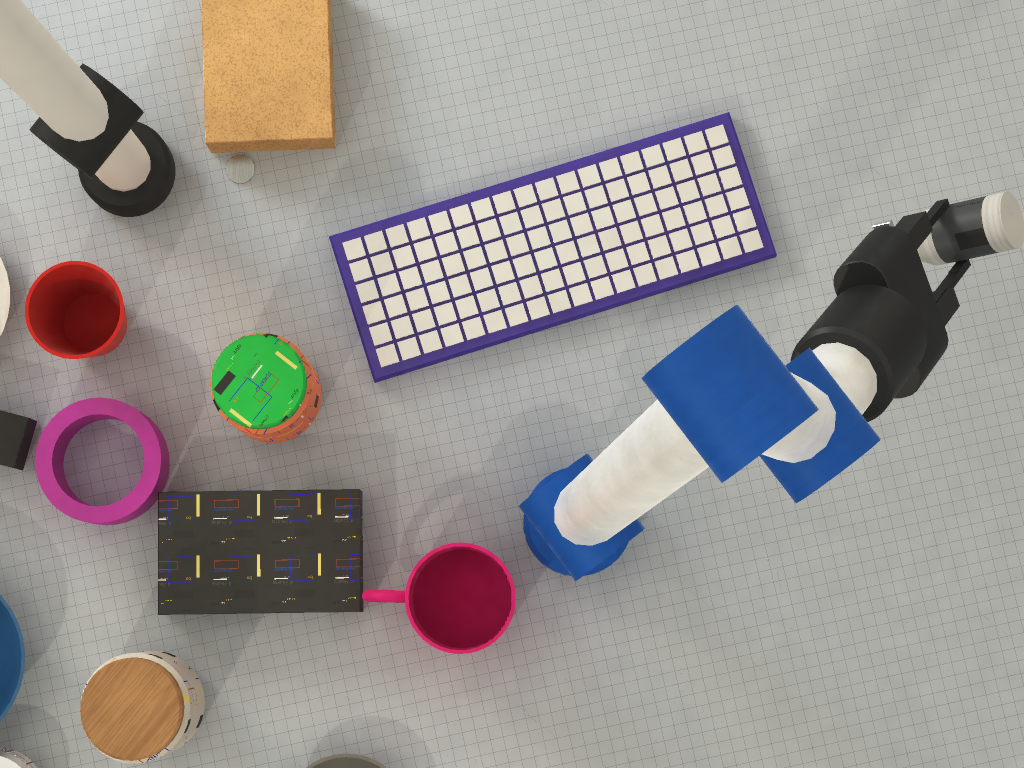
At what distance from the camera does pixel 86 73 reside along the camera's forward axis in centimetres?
165.2

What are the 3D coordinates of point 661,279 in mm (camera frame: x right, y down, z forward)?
(127, -88, 1851)

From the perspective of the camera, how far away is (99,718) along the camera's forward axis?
1712 mm

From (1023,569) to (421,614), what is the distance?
50.8 centimetres

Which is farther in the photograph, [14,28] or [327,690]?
[327,690]

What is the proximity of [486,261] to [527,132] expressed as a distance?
0.395ft

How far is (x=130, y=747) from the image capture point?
171.0 cm

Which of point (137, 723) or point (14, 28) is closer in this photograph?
point (14, 28)

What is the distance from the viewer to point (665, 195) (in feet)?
6.09

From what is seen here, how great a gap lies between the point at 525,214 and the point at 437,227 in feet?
0.25

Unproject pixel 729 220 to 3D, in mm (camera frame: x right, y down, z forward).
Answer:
(184, -139, 1854)

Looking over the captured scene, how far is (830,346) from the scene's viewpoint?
57.39 inches

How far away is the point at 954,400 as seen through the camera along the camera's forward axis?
6.093 feet

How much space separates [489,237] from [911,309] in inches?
18.23

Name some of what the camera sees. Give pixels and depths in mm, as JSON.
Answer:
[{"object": "bottle", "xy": [974, 230], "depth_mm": 1635}]

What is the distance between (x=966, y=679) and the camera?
6.014 ft

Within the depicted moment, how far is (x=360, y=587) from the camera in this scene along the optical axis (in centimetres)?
180.1

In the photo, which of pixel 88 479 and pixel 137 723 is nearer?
pixel 137 723
